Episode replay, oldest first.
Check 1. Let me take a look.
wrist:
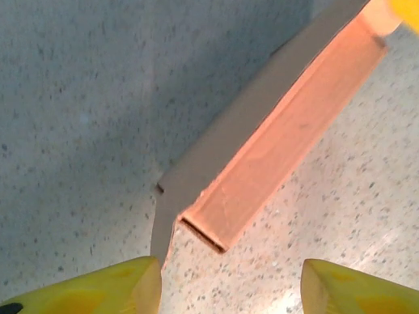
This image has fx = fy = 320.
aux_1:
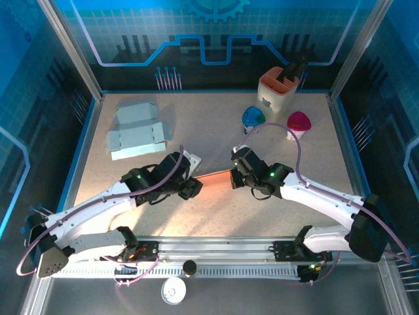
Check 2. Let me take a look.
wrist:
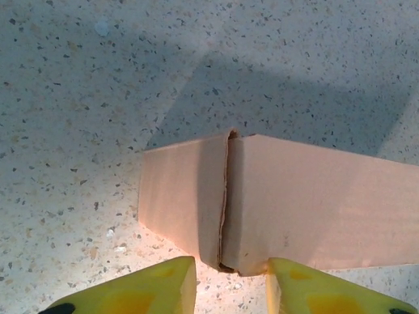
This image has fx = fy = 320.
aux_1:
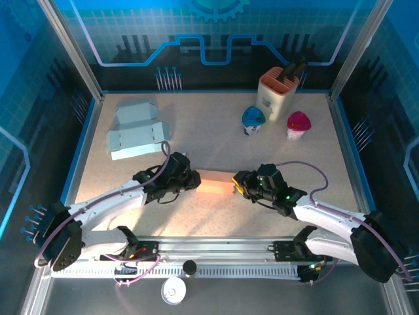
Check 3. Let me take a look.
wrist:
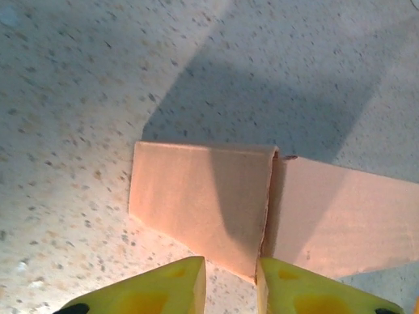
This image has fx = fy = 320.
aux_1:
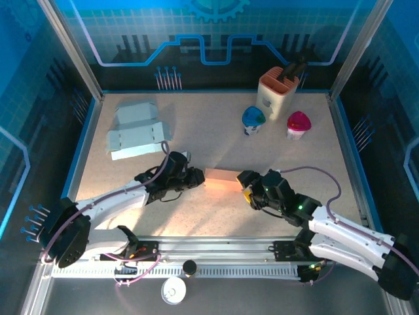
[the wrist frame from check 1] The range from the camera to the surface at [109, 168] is 25.5cm.
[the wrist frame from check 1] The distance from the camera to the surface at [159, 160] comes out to 25.8cm.
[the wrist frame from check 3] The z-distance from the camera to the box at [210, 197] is 11.1cm.
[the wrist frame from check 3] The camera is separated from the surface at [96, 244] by 16.3cm.
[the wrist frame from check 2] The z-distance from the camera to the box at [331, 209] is 11.3cm.
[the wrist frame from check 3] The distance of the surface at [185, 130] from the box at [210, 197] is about 8.9cm.
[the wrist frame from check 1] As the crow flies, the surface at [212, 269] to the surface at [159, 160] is 9.5cm.
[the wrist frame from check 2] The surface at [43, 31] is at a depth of 15.9cm.
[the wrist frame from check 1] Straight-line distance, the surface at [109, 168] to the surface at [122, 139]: 2.6cm.
